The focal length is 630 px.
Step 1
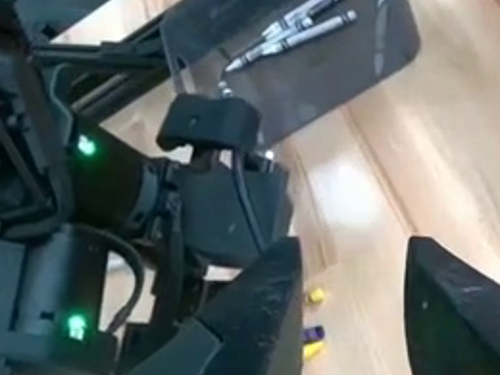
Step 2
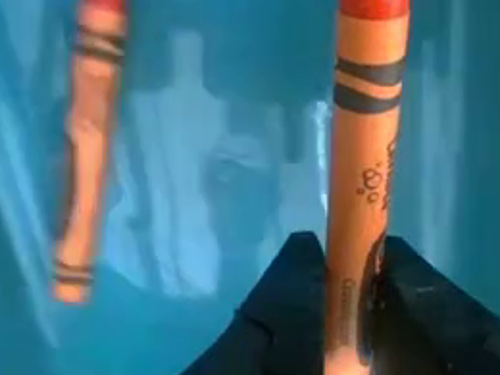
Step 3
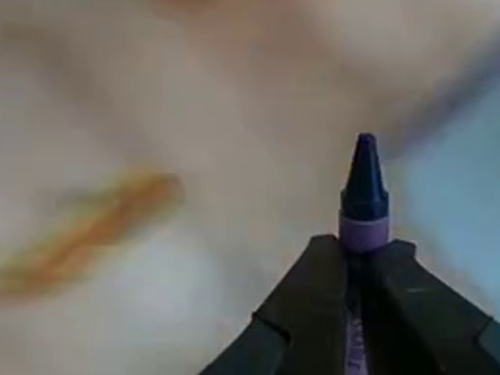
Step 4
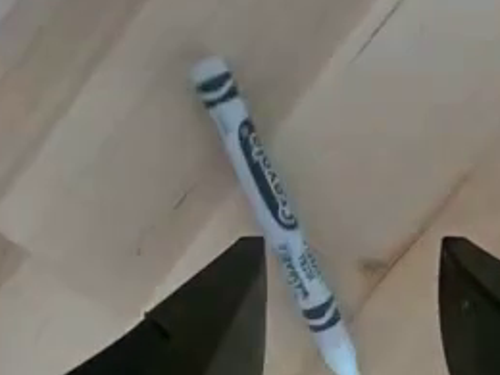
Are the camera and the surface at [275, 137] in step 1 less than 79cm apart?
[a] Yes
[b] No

[a] Yes

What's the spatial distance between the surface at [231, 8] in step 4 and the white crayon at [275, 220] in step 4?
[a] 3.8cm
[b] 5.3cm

[b] 5.3cm

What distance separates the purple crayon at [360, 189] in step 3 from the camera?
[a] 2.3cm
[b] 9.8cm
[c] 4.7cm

[b] 9.8cm

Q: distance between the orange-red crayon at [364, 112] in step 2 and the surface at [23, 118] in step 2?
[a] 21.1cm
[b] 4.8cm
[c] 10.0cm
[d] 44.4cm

[c] 10.0cm

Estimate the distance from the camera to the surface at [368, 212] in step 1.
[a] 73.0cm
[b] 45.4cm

[b] 45.4cm

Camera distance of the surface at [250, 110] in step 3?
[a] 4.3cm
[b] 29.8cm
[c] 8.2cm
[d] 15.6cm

[b] 29.8cm

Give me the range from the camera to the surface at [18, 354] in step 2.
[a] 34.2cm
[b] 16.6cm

[b] 16.6cm

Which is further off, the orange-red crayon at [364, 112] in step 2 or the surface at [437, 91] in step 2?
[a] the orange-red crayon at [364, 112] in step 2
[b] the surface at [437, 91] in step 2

[b] the surface at [437, 91] in step 2

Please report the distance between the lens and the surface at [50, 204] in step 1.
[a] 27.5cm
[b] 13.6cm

[a] 27.5cm

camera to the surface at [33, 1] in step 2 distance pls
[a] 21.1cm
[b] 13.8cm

[b] 13.8cm

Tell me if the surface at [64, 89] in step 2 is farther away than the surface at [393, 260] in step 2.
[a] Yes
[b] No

[a] Yes

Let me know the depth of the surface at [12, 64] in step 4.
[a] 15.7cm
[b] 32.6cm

[a] 15.7cm

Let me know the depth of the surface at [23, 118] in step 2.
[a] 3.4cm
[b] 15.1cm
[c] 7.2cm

[b] 15.1cm

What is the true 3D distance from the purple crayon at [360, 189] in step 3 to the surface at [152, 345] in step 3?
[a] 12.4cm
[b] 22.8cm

[b] 22.8cm

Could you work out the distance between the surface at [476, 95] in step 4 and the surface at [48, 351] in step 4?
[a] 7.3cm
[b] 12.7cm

[b] 12.7cm

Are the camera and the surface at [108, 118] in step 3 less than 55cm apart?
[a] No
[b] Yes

[b] Yes

